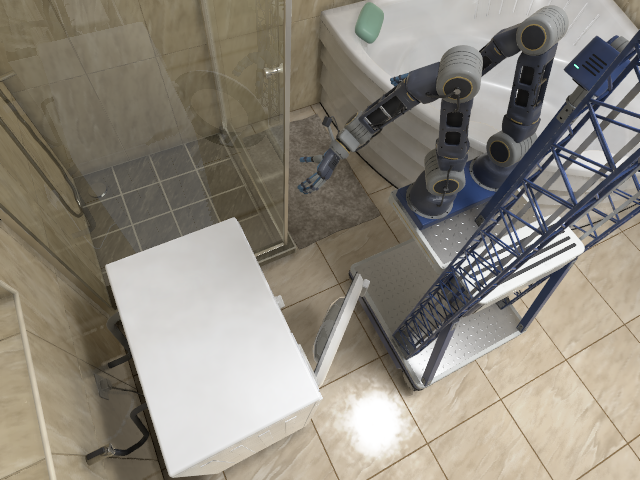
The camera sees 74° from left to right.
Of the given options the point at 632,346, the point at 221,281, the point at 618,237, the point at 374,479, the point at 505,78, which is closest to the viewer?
the point at 221,281

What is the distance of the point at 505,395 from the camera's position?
6.369 feet

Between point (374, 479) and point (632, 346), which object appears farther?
point (632, 346)

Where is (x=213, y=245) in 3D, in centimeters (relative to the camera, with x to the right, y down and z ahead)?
(-31.6, 1.6, 126.7)

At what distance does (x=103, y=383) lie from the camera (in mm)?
1400

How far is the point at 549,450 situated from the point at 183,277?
5.635ft

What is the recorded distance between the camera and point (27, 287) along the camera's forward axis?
1157 mm

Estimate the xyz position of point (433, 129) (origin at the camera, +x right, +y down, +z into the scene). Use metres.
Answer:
(0.508, -0.494, 1.911)

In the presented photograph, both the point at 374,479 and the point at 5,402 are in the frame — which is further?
the point at 374,479

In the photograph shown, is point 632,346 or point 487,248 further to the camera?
point 632,346

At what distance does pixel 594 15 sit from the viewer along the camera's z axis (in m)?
2.329

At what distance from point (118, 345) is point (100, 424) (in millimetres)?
607

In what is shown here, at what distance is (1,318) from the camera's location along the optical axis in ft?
3.431

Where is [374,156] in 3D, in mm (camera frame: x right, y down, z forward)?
(310, -474, 2426)

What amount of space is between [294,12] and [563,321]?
2.025 m

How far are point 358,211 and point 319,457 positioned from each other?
122.1 centimetres

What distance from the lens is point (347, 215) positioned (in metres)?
2.325

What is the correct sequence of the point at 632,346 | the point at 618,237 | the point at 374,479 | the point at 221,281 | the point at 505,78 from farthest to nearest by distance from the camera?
the point at 505,78 → the point at 618,237 → the point at 632,346 → the point at 374,479 → the point at 221,281

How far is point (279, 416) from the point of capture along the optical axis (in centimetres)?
106.0

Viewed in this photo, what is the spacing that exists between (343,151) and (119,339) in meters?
0.954

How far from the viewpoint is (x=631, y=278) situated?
2279 millimetres

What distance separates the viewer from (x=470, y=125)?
72.80 inches

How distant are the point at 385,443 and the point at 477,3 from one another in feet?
7.742
